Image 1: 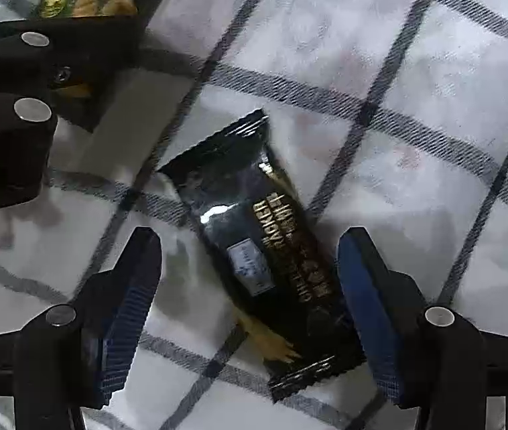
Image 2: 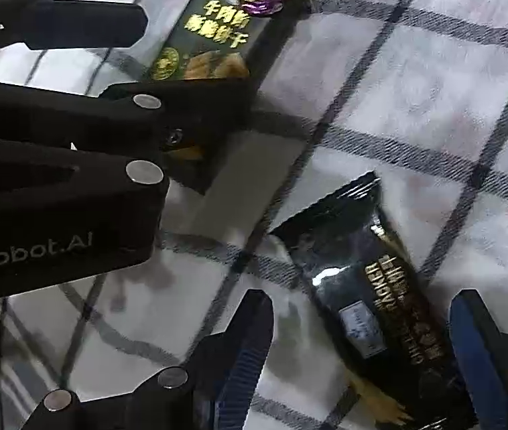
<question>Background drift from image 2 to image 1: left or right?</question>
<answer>left</answer>
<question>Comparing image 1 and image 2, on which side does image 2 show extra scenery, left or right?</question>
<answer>left</answer>
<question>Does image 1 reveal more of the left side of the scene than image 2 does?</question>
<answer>no</answer>
